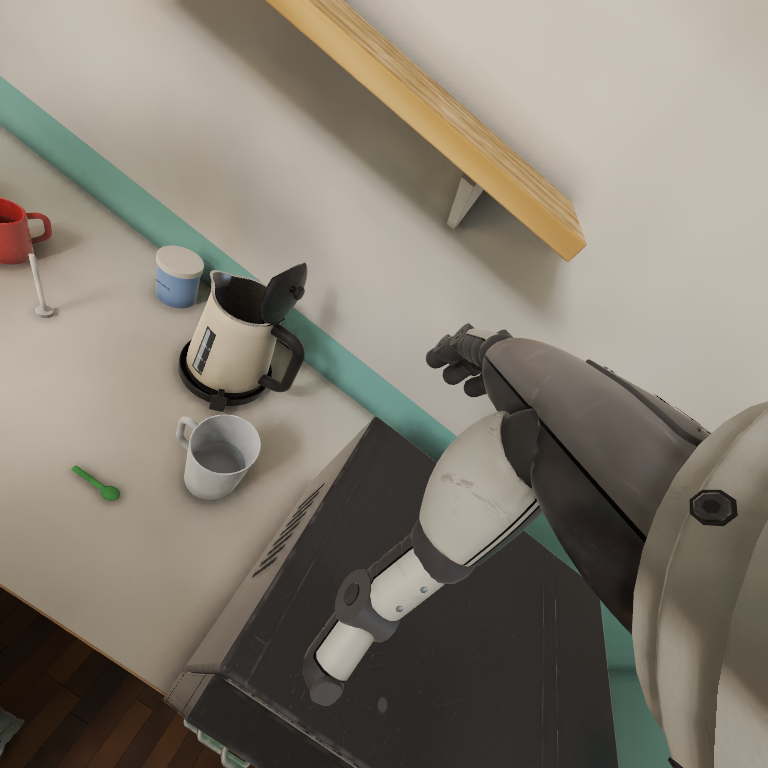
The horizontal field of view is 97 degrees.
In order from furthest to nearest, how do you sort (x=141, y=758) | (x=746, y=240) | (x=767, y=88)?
(x=141, y=758)
(x=746, y=240)
(x=767, y=88)

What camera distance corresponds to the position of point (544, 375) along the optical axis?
0.08 meters

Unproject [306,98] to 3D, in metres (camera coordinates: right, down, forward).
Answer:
(-0.122, -0.450, 0.529)

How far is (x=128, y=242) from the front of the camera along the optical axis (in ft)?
2.59

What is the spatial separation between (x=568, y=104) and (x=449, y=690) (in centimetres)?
69.2

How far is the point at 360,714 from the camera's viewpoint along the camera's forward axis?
0.29 meters

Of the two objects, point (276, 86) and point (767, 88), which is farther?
point (276, 86)

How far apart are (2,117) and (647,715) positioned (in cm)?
231.4

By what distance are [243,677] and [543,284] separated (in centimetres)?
61.7

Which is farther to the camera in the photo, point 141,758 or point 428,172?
point 141,758

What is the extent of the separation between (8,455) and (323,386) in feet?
1.76

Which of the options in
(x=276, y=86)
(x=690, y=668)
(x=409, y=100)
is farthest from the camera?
(x=276, y=86)

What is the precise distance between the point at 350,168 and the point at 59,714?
5.039ft

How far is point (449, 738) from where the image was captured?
31.7cm

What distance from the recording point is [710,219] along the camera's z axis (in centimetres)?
43.6

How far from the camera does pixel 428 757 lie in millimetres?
301

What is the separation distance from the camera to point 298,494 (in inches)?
25.77

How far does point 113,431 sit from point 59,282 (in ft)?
1.13

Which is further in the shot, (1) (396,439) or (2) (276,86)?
(2) (276,86)

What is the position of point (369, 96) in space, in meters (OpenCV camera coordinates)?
(-0.022, -0.426, 0.498)

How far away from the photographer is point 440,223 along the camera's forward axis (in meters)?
0.56

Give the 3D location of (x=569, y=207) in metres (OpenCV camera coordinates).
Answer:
(0.226, -0.215, 0.409)

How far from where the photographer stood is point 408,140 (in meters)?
0.51
